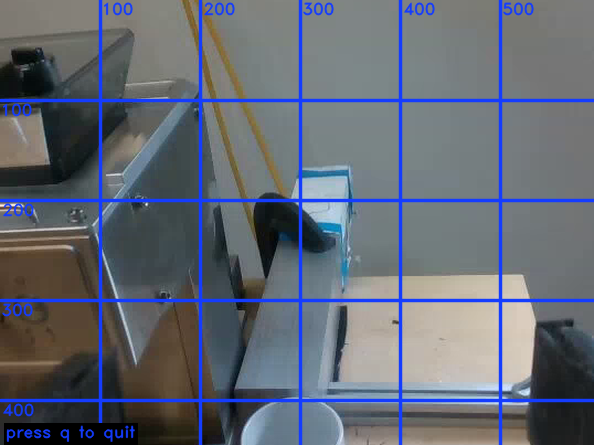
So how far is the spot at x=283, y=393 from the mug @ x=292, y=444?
About 5.2 cm.
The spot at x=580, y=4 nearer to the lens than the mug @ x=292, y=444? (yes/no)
No.
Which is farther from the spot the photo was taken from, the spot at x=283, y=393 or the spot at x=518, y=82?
The spot at x=518, y=82.
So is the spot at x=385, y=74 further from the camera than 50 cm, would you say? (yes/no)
Yes.
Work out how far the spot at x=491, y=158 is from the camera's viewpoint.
About 117.1 cm.
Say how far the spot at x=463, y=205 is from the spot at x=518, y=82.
About 24.2 cm.
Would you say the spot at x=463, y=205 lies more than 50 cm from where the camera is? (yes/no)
Yes.
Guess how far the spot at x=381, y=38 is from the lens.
About 109.6 cm.
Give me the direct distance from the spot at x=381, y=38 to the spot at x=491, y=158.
About 28.5 cm.
